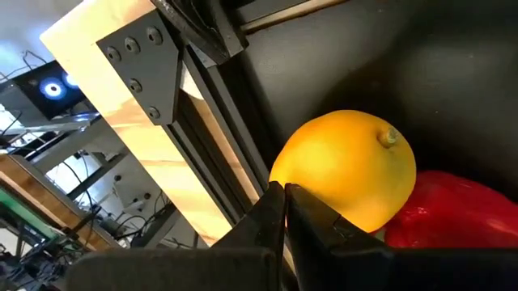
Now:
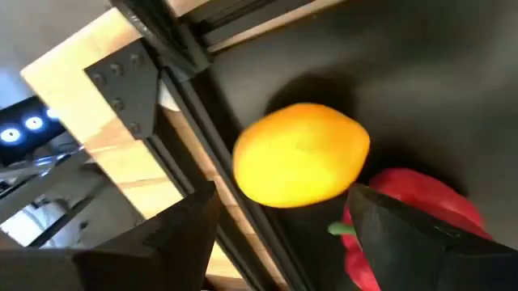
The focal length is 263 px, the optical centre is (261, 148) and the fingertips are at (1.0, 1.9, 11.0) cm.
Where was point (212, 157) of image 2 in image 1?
[236, 150]
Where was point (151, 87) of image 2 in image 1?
[171, 69]
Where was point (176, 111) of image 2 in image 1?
[199, 99]
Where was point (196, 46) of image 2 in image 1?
[226, 24]
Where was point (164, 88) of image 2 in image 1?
[186, 71]
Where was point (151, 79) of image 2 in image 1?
[171, 60]
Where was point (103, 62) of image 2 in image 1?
[116, 36]
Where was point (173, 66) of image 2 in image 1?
[196, 47]
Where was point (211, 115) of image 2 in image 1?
[239, 108]
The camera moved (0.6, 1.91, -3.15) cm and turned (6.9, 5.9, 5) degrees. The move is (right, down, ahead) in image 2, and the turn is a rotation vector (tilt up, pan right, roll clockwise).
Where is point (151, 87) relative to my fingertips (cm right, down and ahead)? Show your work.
Match in image 1: (171, 69)
Lens distortion: small
Without the rotation = (171, 69) rotated by (-6.9, -5.9, -5) degrees = (137, 109)
Parallax in y = 109 - 87 = 22 px
Pixels from centre = 109 - 148 = -39 px
Depth = (focal length * move down - pixels from centre * move ahead) / parallax = (263 * 1.91 - (-39) * (-3.15)) / 22 = (502.33 - 122.85) / 22 = 379.48 / 22 = 17.2 cm
Right of the camera = (x - centre x) * depth / focal length = (151 - 261) * 17.2 / 263 = -7.2 cm
Down from the camera = (y - centre y) * depth / focal length = (87 - 148) * 17.2 / 263 = -4.0 cm
Offset = (right, down, depth) - fingertips = (-7.2, -4.0, 17.2) - (1.0, 1.9, 11.0) = (-8.2, -5.9, 6.2) cm
Between the fingers? no
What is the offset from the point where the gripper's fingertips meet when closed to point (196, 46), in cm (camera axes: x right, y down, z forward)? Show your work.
Match in image 1: (226, 24)
Lens distortion: small
Without the rotation = (226, 24) rotated by (-6.9, -5.9, -5) degrees = (191, 63)
Parallax in y = 63 - 46 = 17 px
Pixels from centre = 63 - 148 = -85 px
Depth = (focal length * move down - pixels from centre * move ahead) / parallax = (263 * 1.91 - (-85) * (-3.15)) / 17 = (502.33 - 267.75) / 17 = 234.58 / 17 = 13.8 cm
Right of the camera = (x - centre x) * depth / focal length = (196 - 261) * 13.8 / 263 = -3.4 cm
Down from the camera = (y - centre y) * depth / focal length = (46 - 148) * 13.8 / 263 = -5.4 cm
Offset = (right, down, depth) - fingertips = (-3.4, -5.4, 13.8) - (1.0, 1.9, 11.0) = (-4.4, -7.3, 2.8) cm
Between the fingers? no
